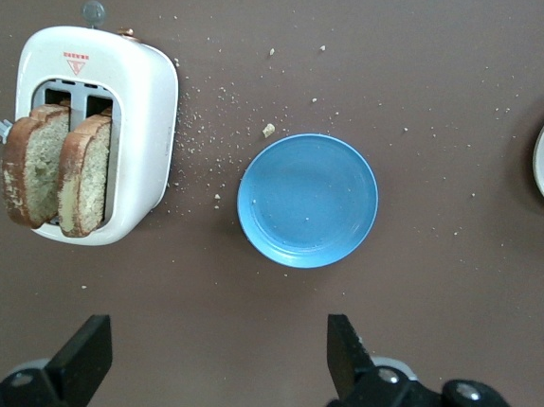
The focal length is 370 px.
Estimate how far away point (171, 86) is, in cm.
45.4
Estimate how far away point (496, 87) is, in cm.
49.9
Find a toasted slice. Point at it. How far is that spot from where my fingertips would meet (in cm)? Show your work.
Where the fingertips would meet: pixel (220, 322), depth ≈ 16.4 cm
Toasted slice: pixel (35, 139), depth ≈ 31.2 cm
Ahead = object depth − fingertip depth = 31.2 − 16.4 = 14.8 cm
Right of the fingertips ≈ -16.8 cm
Down from the fingertips ≈ -10.0 cm
Straight-line distance = √(ahead² + right² + down²) = √(14.8² + (-16.8)² + (-10.0)²) = 24.5 cm
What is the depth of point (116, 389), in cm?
62.4
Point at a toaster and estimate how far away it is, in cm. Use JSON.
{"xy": [99, 70], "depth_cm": 34.4}
